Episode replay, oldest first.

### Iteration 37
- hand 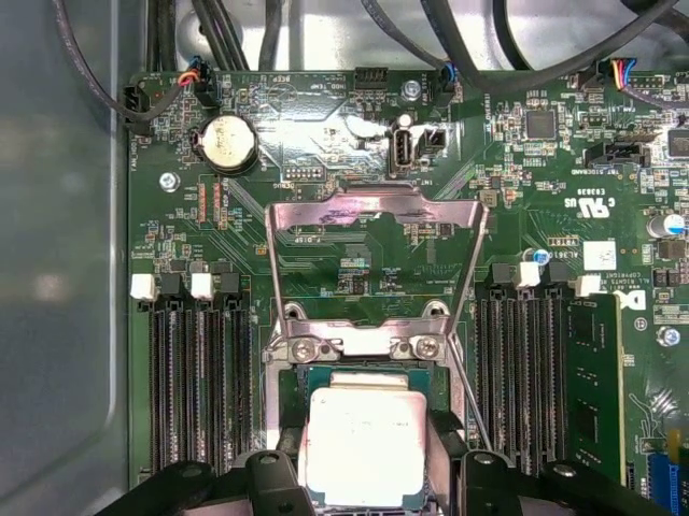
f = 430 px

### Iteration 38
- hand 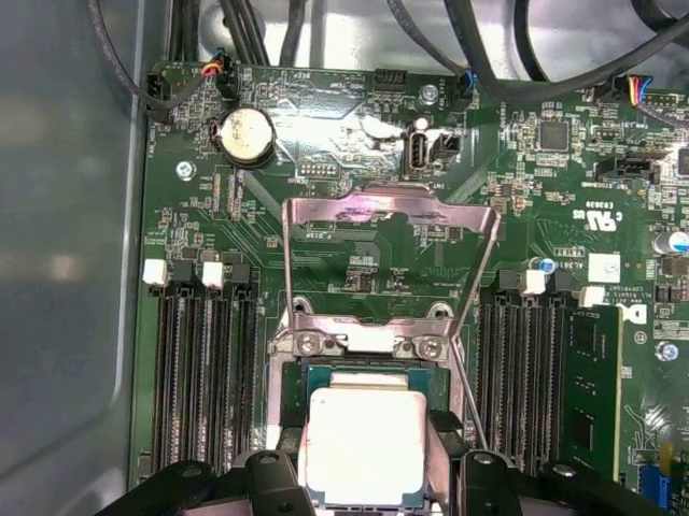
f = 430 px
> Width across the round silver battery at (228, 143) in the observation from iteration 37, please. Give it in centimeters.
approx. 2.4 cm
